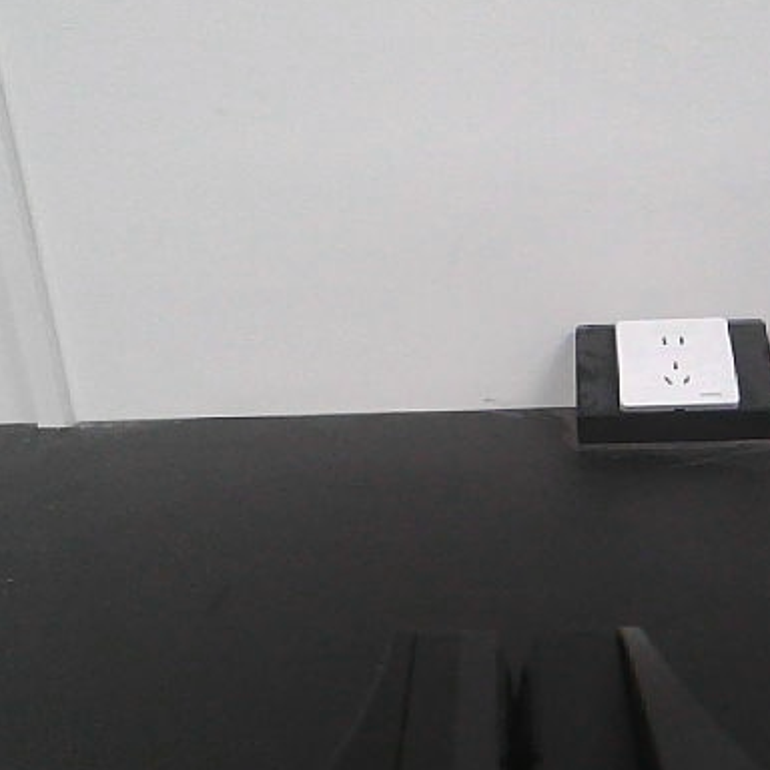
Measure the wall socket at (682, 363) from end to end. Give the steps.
Physical size ≈ 8.3 cm
Edges: (619, 366), (733, 362)
Size in pixels = sqrt((733 - 619)^2 + (366 - 362)^2) = 114 px
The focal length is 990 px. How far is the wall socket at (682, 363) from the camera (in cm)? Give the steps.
Distance from the camera = focal length * physical size / size in pixels = 990 * 8.3 / 114 = 72.1 cm
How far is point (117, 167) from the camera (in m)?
0.754
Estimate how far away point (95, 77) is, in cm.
73.1
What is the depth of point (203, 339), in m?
0.802
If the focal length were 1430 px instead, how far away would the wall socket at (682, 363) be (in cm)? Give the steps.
Distance from the camera = focal length * physical size / size in pixels = 1430 * 8.3 / 114 = 104.1 cm
